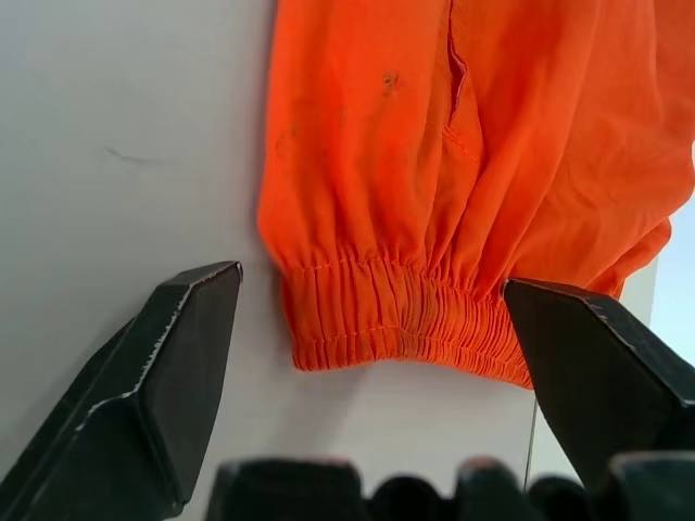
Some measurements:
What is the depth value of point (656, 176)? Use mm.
About 181 mm.
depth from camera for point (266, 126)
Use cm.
About 10.5 cm.
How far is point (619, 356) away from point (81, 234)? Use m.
About 0.098 m.
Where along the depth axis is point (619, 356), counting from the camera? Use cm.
About 6.5 cm.
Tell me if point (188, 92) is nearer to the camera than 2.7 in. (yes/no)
No.
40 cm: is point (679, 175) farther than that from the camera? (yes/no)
No.
